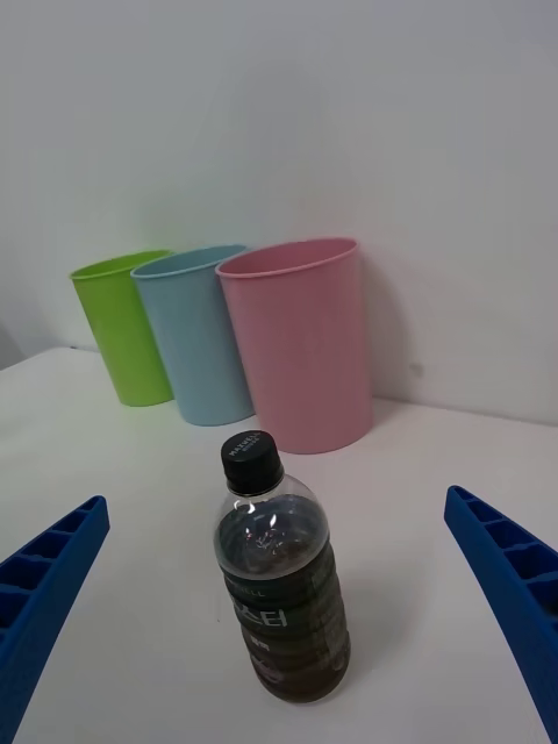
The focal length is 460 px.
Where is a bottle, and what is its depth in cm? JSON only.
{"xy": [276, 556], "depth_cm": 24.8}
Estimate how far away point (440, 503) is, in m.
0.433
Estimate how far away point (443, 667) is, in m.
0.297
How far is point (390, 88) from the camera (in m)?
0.459
